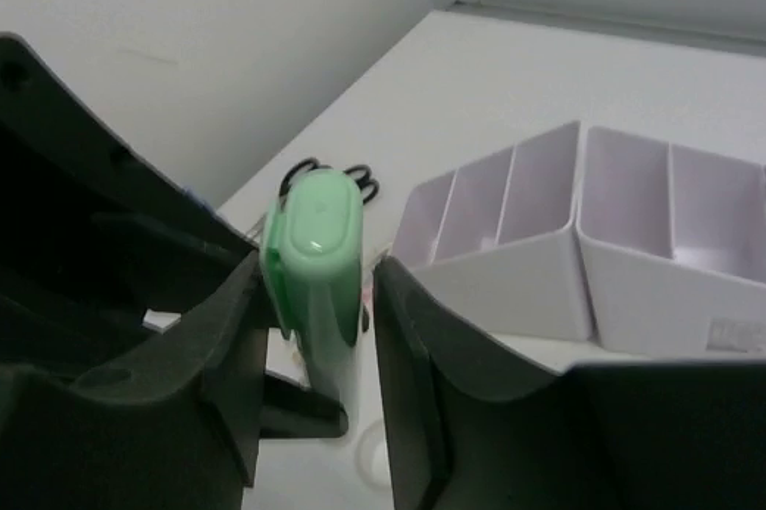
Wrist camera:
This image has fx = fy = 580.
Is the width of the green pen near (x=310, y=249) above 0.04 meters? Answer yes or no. no
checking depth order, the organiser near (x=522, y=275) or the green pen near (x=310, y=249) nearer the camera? the green pen
